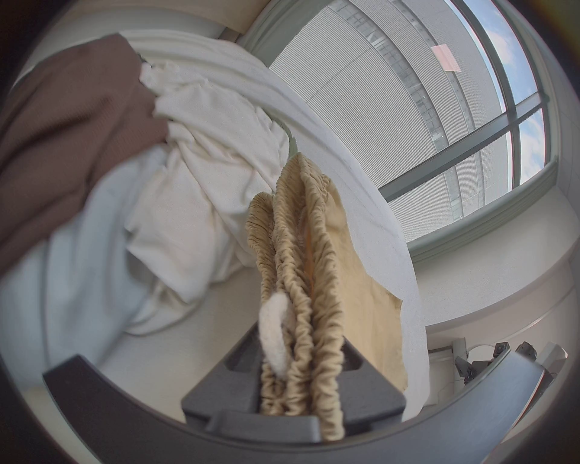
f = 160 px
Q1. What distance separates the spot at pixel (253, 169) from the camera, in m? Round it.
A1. 0.15 m

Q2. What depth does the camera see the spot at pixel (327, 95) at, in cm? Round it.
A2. 81 cm

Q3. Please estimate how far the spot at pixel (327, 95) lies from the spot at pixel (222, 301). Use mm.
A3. 1225 mm

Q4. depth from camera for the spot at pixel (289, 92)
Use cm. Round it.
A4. 60 cm

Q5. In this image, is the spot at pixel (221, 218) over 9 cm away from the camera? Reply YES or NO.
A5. YES

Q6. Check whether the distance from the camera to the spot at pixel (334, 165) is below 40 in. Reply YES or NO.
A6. YES

